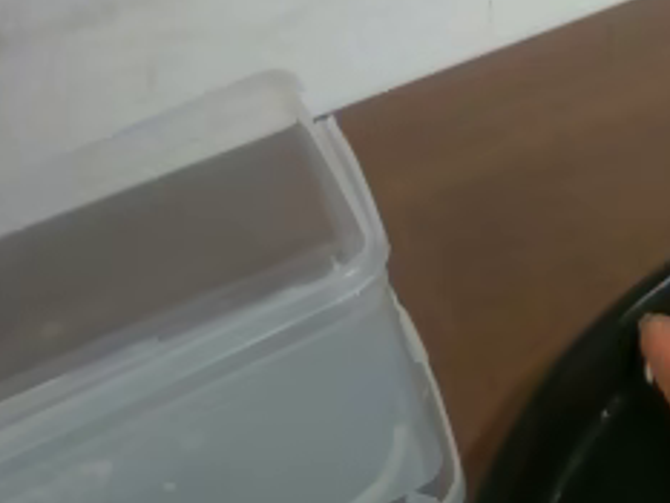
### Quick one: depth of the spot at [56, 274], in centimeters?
45.3

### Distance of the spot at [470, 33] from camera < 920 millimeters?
Yes.

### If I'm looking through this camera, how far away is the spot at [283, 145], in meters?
0.428

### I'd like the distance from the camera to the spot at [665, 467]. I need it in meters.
0.295

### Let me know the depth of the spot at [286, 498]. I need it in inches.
11.7

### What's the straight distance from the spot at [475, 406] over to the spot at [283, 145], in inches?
5.9

